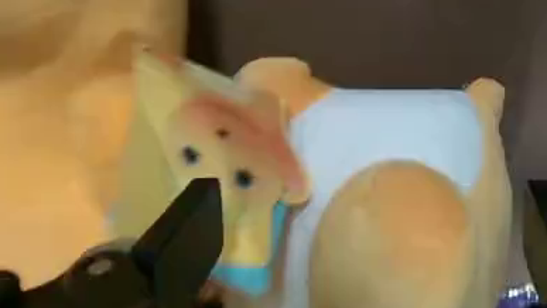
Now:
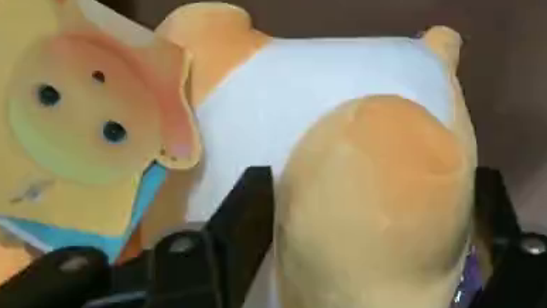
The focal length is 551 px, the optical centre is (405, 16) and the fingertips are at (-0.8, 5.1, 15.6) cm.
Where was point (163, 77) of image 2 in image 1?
[269, 126]
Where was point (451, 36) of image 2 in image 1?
[494, 86]
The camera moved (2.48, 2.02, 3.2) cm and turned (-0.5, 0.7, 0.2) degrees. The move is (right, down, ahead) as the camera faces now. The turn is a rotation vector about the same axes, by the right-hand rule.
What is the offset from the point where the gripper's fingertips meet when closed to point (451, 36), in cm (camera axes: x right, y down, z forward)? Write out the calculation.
Same point in image 1: (494, 86)
Lens distortion: small
Corrected for the turn = (494, 86) rotated by (0.5, -0.7, -0.2) degrees = (487, 81)
Shift in y = 81 - 36 = 45 px
Pixels from centre = 81 - 16 = 65 px
Depth = (focal length * move down - pixels from centre * move ahead) / shift = (551 * 2.02 - 65 * 3.2) / 45 = (1113.02 - 208) / 45 = 905.02 / 45 = 20.1 cm
Right of the camera = (x - centre x) * depth / focal length = (451 - 405) * 20.1 / 551 = 1.7 cm
Down from the camera = (y - centre y) * depth / focal length = (36 - 16) * 20.1 / 551 = 0.7 cm
Offset = (right, down, depth) - fingertips = (1.7, 0.7, 20.1) - (-0.8, 5.1, 15.6) = (2.5, -4.4, 4.5) cm
Is that point where the fingertips would close? no
